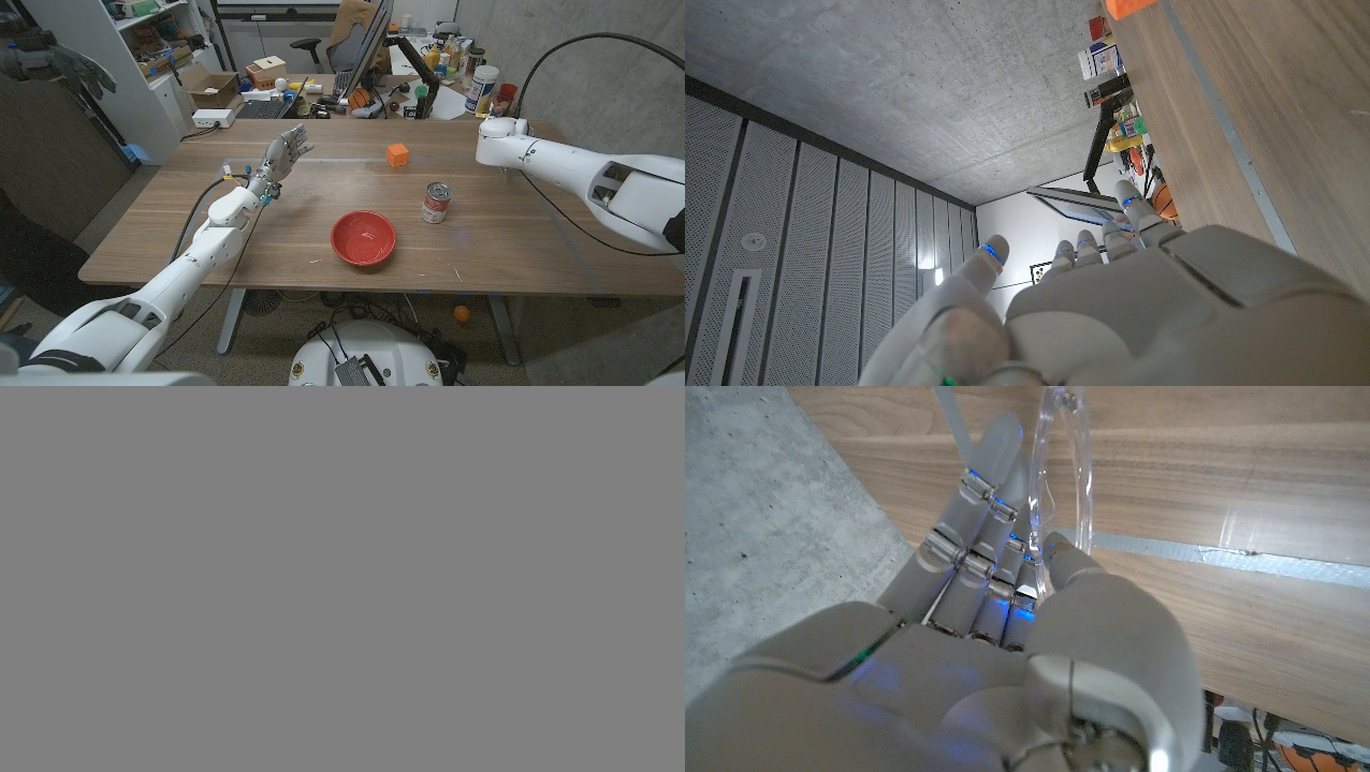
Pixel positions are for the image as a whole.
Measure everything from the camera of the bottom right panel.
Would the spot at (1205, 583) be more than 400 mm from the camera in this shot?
no
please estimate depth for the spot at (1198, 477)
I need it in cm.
approximately 15.1 cm
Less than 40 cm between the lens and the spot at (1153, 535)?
yes
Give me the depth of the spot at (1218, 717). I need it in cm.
approximately 76.3 cm
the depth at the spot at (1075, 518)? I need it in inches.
approximately 8.5 in
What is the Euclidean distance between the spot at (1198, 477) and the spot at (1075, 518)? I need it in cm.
approximately 9.0 cm
